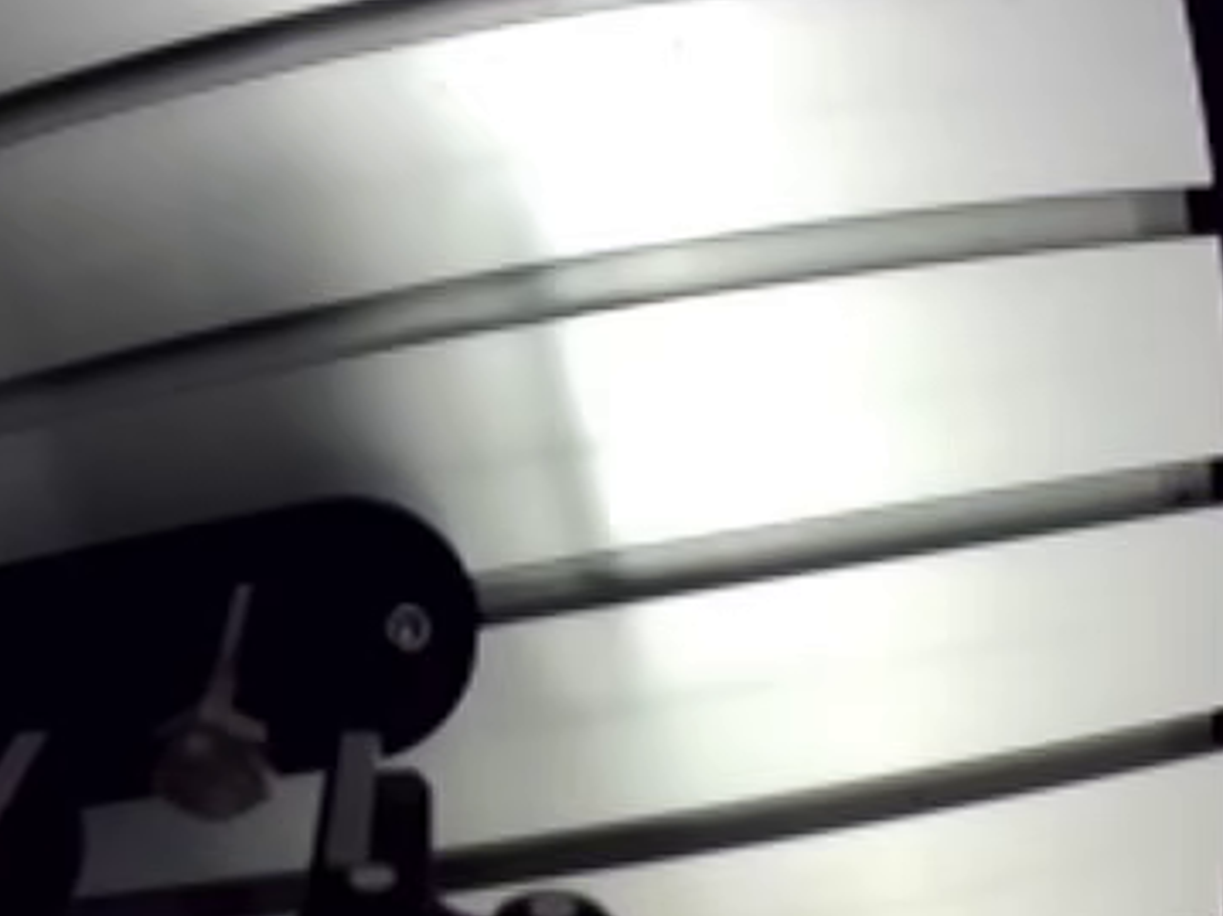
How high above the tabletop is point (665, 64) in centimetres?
It's 0.0 centimetres up.
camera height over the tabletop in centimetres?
The camera is at 21.7 centimetres.
